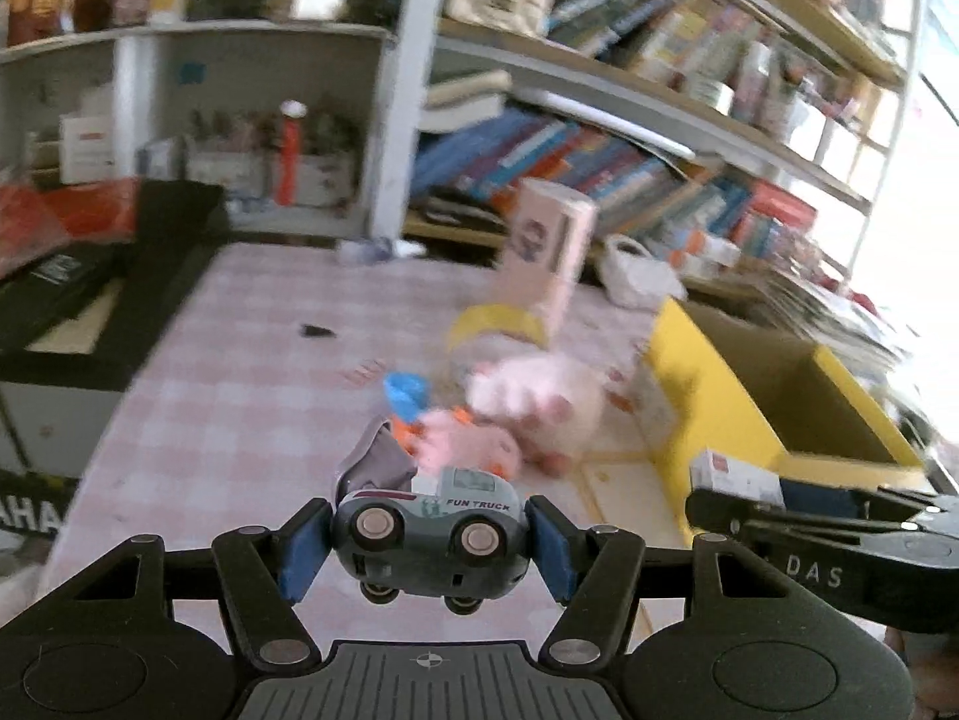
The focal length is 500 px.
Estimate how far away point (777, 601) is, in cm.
6.1
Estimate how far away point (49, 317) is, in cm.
36.4
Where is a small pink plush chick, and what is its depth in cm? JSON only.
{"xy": [446, 437], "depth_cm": 31.8}
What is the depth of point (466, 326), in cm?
40.5
